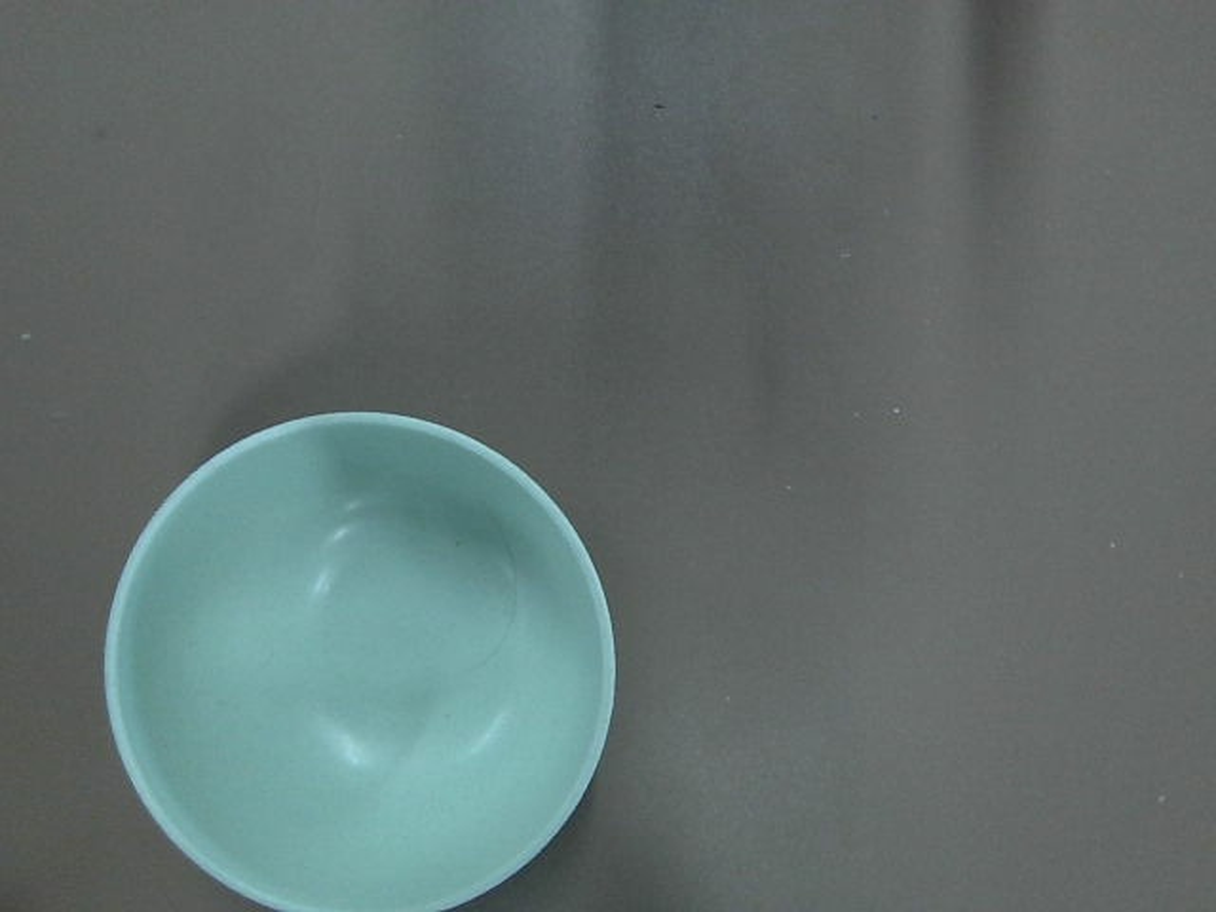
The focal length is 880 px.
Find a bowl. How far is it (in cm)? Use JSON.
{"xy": [361, 669], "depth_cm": 28.2}
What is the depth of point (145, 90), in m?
0.289
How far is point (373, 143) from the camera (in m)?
0.288
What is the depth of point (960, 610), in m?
0.286
